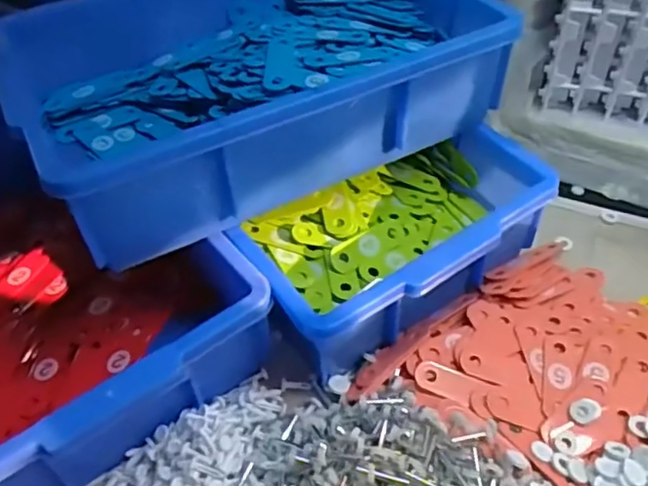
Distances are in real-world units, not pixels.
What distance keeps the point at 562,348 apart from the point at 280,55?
326mm

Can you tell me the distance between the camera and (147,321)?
519 millimetres

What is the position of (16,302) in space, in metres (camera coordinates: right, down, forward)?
(-0.266, 0.051, 0.528)

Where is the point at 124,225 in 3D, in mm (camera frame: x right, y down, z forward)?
(-134, -12, 410)

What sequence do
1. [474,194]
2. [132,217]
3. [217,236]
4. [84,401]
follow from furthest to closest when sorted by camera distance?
[474,194] → [217,236] → [132,217] → [84,401]

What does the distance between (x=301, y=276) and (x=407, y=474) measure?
0.166 m

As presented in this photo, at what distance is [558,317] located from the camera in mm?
494

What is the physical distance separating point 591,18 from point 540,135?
0.128 meters

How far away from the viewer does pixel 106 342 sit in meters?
0.504

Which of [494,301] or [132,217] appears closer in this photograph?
[132,217]

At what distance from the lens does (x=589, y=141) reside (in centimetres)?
66.1

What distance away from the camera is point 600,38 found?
0.588 m

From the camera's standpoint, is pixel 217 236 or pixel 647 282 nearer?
pixel 217 236

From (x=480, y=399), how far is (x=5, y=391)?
1.174 ft

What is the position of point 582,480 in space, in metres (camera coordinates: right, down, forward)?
(0.171, 0.157, 0.410)

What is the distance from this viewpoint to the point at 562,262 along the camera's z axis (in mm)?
546

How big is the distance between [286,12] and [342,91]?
223 millimetres

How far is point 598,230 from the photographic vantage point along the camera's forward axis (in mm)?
578

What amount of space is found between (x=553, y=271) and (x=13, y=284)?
18.68 inches

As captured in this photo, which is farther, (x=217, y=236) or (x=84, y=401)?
(x=217, y=236)

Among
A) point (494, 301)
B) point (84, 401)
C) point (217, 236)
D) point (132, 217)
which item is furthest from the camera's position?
point (494, 301)

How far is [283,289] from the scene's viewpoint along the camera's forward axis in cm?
42.2

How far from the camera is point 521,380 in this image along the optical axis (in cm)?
45.9
